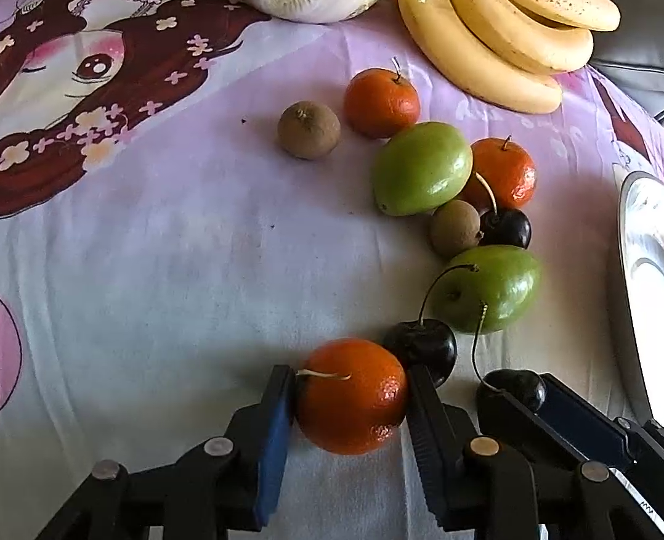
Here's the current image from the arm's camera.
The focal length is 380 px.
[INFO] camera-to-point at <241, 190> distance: 15.0 centimetres.
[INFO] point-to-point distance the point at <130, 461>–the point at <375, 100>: 17.7 centimetres.
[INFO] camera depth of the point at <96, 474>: 6.4 centimetres.
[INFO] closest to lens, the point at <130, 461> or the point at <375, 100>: The point at <130, 461>.
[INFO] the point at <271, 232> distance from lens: 14.8 centimetres.
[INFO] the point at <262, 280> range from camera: 13.9 centimetres.
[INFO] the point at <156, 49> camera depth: 16.4 centimetres.
